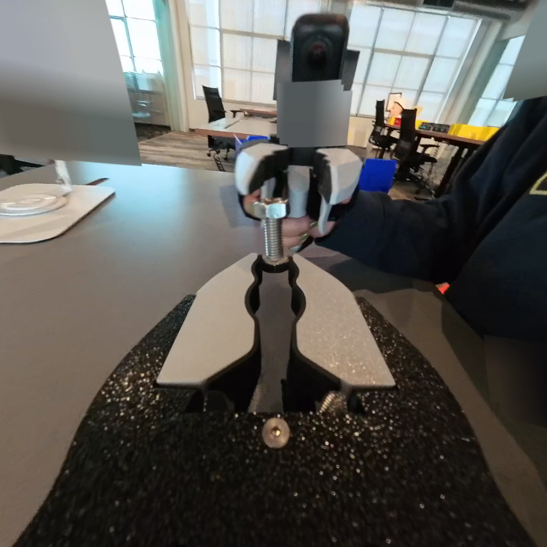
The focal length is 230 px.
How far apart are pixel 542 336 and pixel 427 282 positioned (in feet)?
0.426

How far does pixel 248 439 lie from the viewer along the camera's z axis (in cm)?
4.9

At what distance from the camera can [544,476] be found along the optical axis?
0.140 metres

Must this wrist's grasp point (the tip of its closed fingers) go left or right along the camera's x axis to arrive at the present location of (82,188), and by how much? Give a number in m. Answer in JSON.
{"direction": "left", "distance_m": 0.365}

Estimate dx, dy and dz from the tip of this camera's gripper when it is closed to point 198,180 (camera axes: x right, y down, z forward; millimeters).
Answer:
(-183, -217, 416)

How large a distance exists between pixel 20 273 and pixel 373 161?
1.737 feet

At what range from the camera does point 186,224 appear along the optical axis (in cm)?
37.0

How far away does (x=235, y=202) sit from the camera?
0.472 meters

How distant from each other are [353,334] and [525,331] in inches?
8.34

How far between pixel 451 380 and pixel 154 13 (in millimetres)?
7135

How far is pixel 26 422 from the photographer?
0.456 ft

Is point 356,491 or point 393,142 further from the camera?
point 393,142

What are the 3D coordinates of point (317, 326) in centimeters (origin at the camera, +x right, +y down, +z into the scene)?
(1.6, 1.9, 8.1)

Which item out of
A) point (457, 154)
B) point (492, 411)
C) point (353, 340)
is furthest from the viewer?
point (457, 154)

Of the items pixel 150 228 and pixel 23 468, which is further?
pixel 150 228

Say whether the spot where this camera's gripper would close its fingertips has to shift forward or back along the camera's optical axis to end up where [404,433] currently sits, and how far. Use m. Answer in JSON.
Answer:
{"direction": "back", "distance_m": 0.091}

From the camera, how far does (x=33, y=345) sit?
0.589 feet

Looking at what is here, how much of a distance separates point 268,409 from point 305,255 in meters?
0.214

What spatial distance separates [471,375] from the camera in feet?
0.635

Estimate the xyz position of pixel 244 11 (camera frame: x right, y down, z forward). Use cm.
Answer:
(-61.5, -551.9, 483.5)

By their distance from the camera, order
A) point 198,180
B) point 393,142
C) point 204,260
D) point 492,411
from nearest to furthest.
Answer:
1. point 492,411
2. point 204,260
3. point 198,180
4. point 393,142

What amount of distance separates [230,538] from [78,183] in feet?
2.062

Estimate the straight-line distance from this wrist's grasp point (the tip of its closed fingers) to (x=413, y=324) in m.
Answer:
0.181

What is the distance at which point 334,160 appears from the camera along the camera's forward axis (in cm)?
14.1

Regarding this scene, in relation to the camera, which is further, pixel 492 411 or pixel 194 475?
pixel 492 411

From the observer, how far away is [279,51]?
405.1cm

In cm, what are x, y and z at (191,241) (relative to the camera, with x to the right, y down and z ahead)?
(-11.8, -4.6, 32.8)
